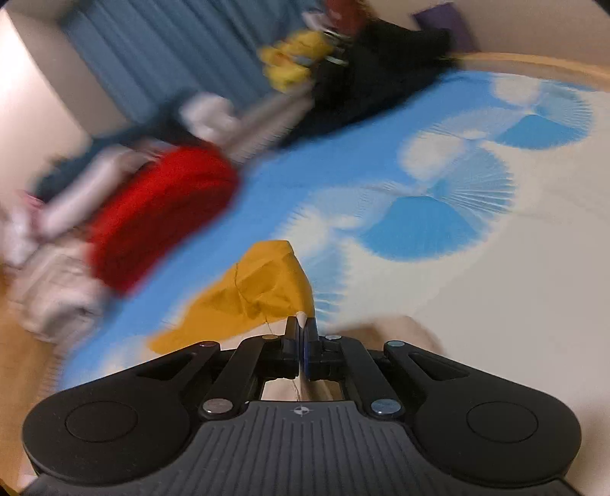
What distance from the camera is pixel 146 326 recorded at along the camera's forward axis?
0.607 metres

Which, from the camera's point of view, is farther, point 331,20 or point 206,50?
point 206,50

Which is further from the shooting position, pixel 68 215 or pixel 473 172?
pixel 68 215

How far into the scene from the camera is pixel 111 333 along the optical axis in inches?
29.05

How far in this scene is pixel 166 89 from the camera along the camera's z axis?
1.501m

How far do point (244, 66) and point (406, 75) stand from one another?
134.4 centimetres

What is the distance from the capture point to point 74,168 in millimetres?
786

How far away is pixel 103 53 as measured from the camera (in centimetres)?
120.3

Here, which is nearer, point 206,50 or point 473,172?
point 473,172

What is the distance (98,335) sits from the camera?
0.819 m

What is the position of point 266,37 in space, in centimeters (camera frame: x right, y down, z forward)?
(-25.1, -145.8, 148.0)

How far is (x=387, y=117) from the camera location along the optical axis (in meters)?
0.665

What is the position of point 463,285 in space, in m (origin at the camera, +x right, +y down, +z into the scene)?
(0.157, 0.029, 0.248)

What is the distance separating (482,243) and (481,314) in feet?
0.291

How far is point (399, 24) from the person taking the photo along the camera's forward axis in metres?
0.951

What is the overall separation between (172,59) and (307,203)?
1.706 meters

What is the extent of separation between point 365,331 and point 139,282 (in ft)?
2.756

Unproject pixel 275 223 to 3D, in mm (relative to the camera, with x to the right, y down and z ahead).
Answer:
(-59, -66, 578)

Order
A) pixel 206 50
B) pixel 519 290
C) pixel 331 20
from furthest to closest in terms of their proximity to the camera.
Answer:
pixel 206 50 > pixel 331 20 > pixel 519 290

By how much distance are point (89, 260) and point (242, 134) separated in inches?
32.32

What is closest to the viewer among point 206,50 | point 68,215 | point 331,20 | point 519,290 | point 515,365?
point 515,365

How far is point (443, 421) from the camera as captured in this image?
4.8 cm

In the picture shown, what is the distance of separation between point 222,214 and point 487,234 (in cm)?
70.5
